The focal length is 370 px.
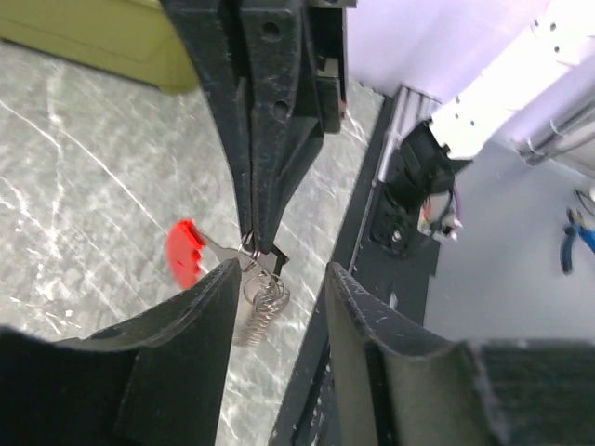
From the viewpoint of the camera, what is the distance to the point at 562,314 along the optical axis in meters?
0.57

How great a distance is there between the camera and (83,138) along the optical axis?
0.50 metres

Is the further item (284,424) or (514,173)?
(514,173)

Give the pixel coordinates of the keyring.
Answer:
(261,301)

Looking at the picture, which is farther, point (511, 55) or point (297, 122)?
point (511, 55)

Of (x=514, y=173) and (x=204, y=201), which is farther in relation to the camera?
(x=514, y=173)

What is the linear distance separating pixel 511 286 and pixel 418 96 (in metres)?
0.42

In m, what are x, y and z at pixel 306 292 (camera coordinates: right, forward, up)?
(0.013, 0.479, -0.088)

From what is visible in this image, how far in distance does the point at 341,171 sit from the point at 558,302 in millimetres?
408

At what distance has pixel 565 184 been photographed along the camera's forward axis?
737 millimetres

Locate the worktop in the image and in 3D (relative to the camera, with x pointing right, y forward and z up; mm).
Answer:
(85,167), at (-281, 480, 77)

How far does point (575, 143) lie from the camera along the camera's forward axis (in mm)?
692

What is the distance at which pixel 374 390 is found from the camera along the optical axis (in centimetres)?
6.2

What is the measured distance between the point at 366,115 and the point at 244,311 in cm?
55.9

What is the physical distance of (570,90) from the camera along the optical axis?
65.4 cm

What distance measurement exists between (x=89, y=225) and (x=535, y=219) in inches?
28.55

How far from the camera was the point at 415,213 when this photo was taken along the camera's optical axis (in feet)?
1.88

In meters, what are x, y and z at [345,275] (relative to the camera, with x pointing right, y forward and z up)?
(0.017, 0.126, -0.017)

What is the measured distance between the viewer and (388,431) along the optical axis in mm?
63
